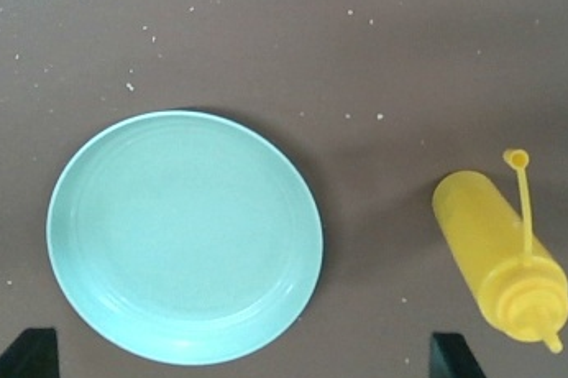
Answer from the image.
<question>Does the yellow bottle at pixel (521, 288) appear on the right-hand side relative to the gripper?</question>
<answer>yes</answer>
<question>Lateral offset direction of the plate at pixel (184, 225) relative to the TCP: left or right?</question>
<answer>Left, judging by the image.</answer>
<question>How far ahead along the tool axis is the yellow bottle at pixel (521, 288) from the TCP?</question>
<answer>Roughly 15.7 cm.</answer>
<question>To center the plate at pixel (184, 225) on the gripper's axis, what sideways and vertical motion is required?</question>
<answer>In the gripper frame, pointing the fingers straight at the plate at pixel (184, 225) calls for a shift of 6.7 cm to the left and 5.9 cm down.</answer>
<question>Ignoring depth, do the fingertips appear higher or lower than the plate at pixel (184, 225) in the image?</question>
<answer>In the image, the fingertips appear lower than the plate at pixel (184, 225).</answer>
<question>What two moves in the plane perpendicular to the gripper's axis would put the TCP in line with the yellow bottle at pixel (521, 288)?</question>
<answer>It's 13.0 cm to the right and 4.8 cm down in the gripper's frame.</answer>
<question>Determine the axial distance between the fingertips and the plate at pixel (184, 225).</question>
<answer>About 30.5 cm along the axis.</answer>
